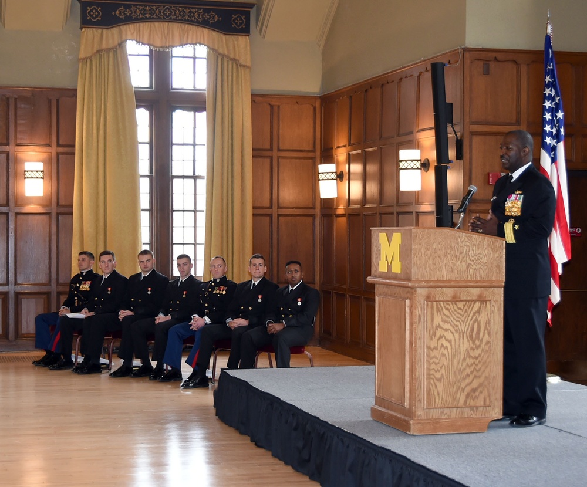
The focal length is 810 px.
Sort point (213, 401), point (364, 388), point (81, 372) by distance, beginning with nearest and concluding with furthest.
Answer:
point (364, 388)
point (213, 401)
point (81, 372)

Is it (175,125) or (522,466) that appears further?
(175,125)

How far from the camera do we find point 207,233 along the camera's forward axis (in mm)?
9352

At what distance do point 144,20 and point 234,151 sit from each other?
179cm

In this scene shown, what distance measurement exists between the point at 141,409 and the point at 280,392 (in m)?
1.54

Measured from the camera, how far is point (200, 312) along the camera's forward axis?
7.42m

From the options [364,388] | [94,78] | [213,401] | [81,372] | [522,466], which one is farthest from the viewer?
[94,78]

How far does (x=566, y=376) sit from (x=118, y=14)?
6.11 metres

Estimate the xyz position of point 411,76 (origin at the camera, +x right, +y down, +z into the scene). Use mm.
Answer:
(1121, -1582, 7684)

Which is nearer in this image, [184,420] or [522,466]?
[522,466]

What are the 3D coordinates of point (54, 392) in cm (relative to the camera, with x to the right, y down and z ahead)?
(-196, 122, 666)

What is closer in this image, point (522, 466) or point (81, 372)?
point (522, 466)

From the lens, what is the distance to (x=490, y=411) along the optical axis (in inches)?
144

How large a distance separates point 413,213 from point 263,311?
5.67 ft

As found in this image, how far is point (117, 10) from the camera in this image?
360 inches

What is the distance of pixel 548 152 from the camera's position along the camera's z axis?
21.0 ft

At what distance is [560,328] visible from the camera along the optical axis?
7.11 meters

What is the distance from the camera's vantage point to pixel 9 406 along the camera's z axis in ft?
19.8

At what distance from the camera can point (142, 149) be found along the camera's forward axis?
31.4ft

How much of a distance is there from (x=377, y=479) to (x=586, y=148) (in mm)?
4651

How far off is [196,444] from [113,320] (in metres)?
3.15

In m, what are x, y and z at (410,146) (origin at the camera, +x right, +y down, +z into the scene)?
(1.12, -0.93, 7.73)

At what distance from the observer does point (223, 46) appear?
30.9ft
